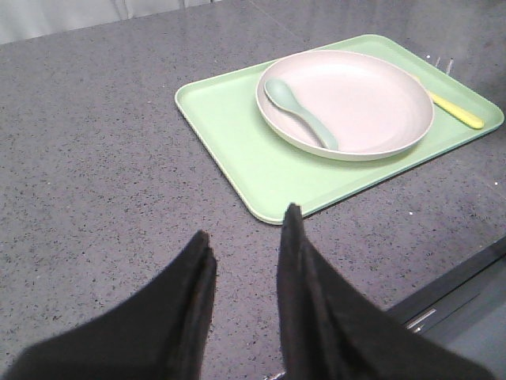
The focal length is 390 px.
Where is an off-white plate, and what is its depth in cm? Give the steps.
Pixel: (375, 107)
Edges: (256, 91), (431, 120)
Span in pixels = sqrt((431 - 256)**2 + (120 - 91)**2) = 177 px
Real span ~ 22.1 cm
Depth = focal length * real span / span in pixels = 390 * 22.1 / 177 = 48.7 cm
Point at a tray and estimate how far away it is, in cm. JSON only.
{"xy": [271, 173], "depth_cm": 43.8}
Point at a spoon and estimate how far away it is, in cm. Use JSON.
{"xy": [277, 89], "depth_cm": 52.3}
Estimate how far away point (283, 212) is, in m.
0.399
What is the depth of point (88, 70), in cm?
58.8
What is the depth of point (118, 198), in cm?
41.3
